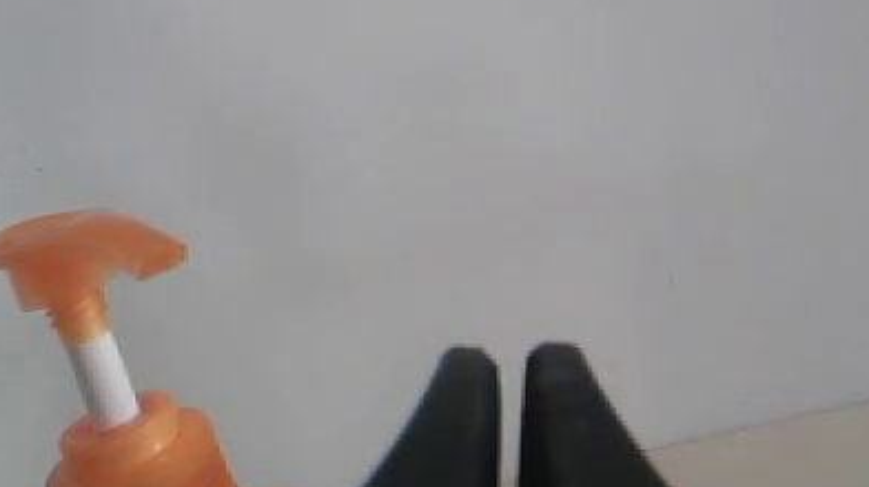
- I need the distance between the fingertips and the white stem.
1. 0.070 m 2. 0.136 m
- 2.
